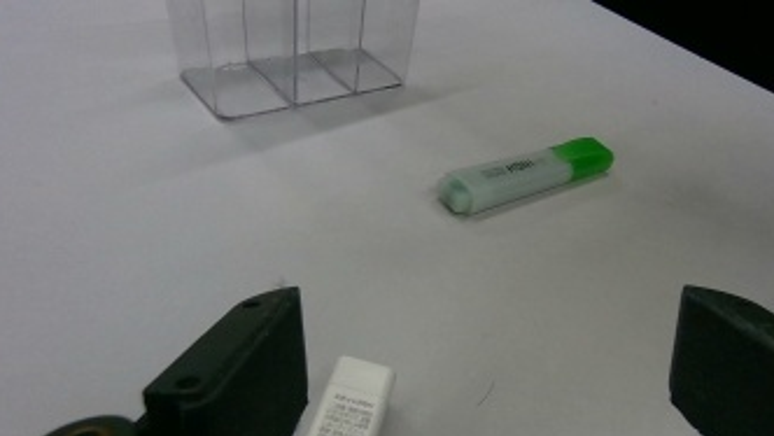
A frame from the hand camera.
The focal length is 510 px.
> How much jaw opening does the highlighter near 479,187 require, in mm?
23 millimeters.
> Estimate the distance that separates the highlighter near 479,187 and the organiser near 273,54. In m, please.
0.13 meters.
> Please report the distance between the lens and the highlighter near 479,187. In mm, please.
251 millimeters.
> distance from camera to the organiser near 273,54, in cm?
26 centimeters.
